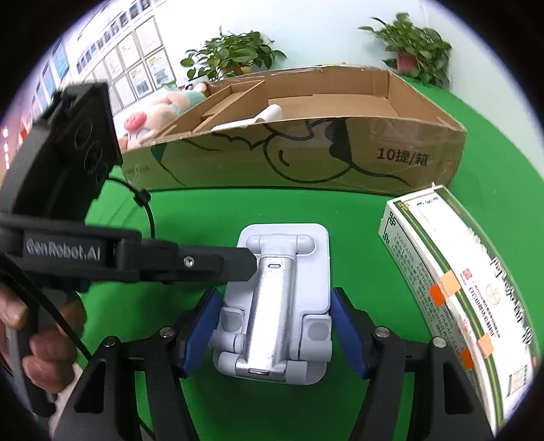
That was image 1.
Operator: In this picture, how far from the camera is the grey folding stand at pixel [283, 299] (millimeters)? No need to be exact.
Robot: about 103 millimeters
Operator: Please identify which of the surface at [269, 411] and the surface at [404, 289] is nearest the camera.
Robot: the surface at [269, 411]
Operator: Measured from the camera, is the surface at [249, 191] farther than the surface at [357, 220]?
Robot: yes
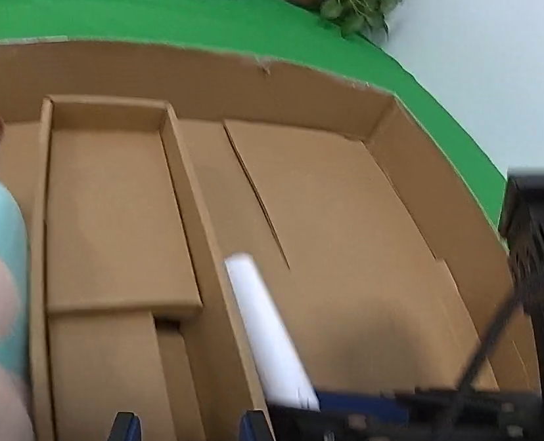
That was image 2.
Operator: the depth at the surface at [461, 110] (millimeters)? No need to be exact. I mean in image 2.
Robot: about 772 millimeters
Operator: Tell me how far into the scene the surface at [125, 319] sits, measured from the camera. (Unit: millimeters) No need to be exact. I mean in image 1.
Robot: about 134 millimeters
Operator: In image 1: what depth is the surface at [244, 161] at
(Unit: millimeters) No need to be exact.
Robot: about 178 millimeters
